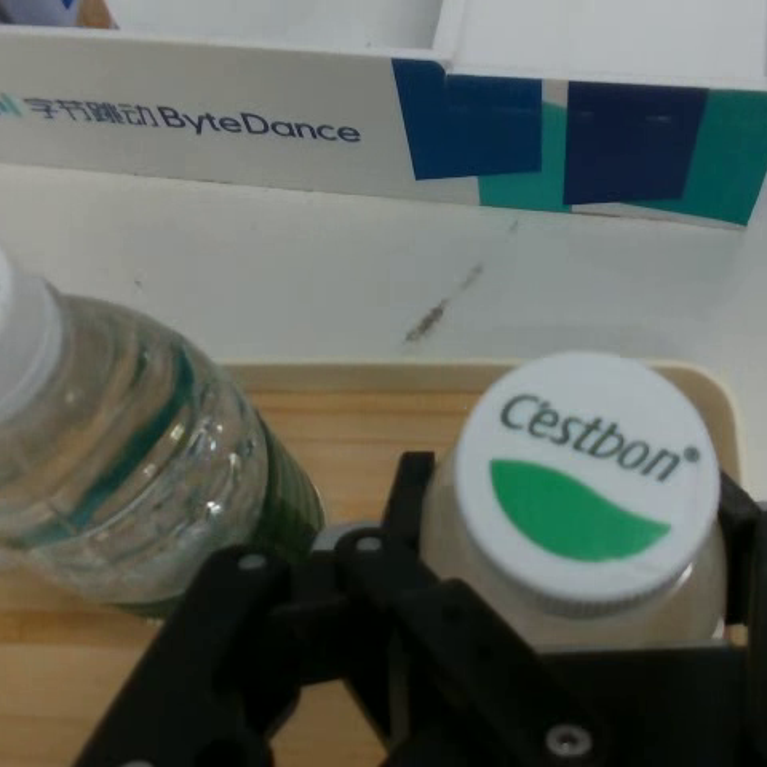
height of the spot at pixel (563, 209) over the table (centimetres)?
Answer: 0.0 centimeters
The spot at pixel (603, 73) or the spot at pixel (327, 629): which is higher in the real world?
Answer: the spot at pixel (327, 629)
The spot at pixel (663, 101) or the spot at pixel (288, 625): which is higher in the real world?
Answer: the spot at pixel (288, 625)
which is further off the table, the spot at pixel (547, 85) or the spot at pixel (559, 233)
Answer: the spot at pixel (547, 85)
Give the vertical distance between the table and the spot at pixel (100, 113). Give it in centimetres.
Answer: 3.9 centimeters
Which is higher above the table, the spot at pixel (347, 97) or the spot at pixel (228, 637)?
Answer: the spot at pixel (228, 637)
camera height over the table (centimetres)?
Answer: 32.2 centimeters
